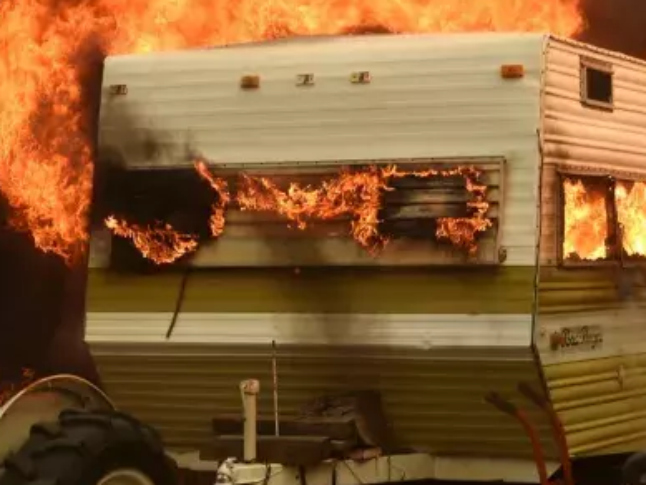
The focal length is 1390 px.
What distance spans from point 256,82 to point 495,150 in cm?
178

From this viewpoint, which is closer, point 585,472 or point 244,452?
point 244,452

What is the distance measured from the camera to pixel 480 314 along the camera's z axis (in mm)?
8931

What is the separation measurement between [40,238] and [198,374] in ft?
17.1

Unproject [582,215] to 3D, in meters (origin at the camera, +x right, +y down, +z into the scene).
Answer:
(1.76, -0.19, 9.40)

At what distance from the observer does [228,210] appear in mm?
9595

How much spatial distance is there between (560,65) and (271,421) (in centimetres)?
312

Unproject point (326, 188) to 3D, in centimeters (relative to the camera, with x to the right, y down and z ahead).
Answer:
(2, -36, 930)

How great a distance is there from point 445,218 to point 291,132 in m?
1.28

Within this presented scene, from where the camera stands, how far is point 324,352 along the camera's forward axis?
9390 mm

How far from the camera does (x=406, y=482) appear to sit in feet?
32.9

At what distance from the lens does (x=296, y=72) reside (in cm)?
954

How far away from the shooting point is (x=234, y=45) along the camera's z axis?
33.5ft

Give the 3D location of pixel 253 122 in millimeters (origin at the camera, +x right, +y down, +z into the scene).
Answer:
(-483, -833, 9586)

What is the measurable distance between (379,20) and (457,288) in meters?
5.28

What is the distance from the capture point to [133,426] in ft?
22.6

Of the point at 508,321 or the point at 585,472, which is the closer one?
the point at 508,321

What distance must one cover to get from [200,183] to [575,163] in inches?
101

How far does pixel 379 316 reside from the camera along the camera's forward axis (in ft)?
30.2

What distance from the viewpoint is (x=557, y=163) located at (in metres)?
9.06
